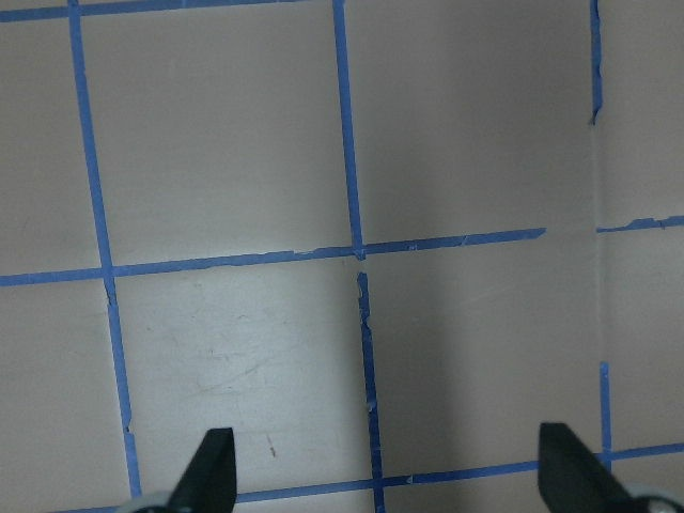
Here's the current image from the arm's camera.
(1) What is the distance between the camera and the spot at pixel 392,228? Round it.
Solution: about 48 cm
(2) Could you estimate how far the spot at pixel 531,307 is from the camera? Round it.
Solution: about 49 cm
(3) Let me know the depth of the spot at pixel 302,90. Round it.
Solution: about 46 cm
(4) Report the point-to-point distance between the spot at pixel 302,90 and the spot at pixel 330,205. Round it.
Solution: about 11 cm
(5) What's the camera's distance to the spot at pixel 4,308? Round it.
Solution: about 47 cm
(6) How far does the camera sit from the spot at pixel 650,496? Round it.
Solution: about 52 cm
